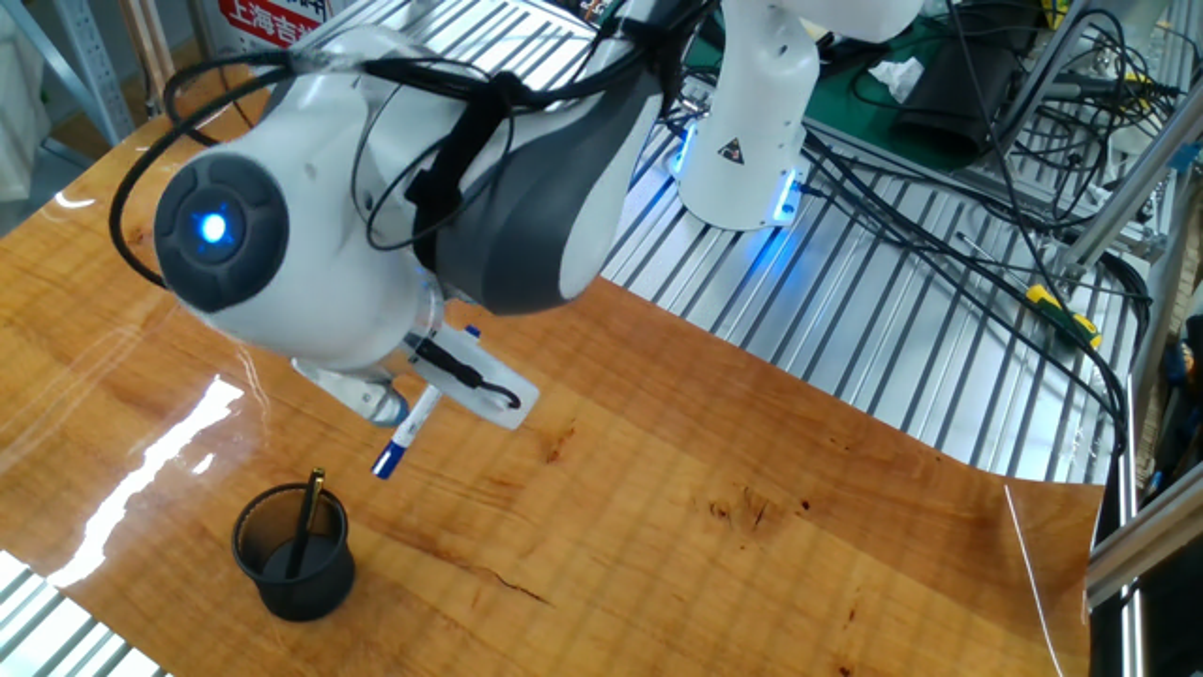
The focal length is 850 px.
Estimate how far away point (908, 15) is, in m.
0.853
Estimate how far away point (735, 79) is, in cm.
98.1
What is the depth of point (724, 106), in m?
1.017
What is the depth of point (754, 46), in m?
0.941
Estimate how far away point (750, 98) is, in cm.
98.1
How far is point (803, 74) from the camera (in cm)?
96.2
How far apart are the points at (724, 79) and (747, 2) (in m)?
0.106
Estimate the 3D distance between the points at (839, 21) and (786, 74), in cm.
10.0
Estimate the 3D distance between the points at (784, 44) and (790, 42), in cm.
0.8
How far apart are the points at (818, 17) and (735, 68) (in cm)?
12.2
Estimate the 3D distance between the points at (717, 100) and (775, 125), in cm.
8.0
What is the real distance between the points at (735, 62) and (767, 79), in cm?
4.3
